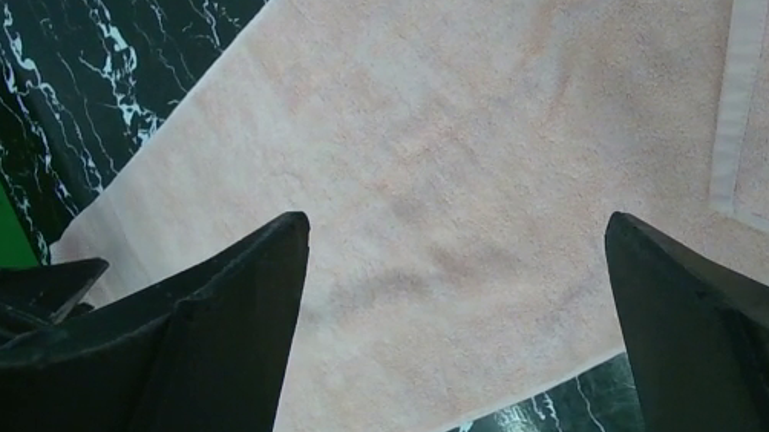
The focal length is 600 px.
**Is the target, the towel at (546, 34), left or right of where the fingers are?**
I'm going with right.

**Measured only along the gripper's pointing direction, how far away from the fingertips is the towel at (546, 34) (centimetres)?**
About 19.7 centimetres, forward only.

